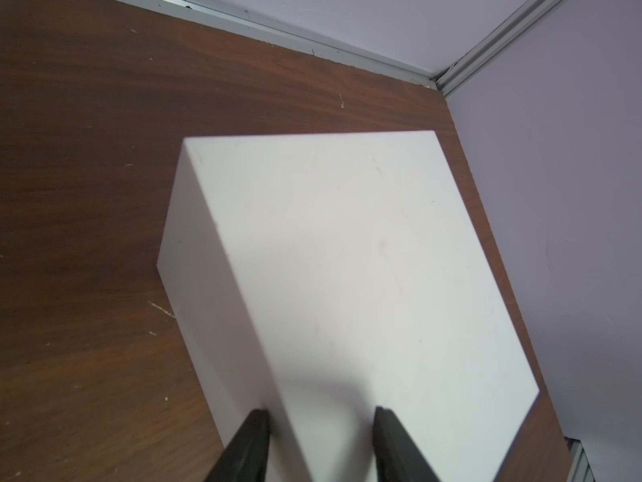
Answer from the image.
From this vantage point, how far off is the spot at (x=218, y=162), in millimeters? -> 91
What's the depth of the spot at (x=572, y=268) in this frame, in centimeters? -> 48
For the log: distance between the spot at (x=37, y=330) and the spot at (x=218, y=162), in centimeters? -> 17
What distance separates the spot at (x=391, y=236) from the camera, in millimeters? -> 126
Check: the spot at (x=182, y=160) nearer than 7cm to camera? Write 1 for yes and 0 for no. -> 0
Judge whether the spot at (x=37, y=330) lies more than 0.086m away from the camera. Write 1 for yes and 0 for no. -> 1
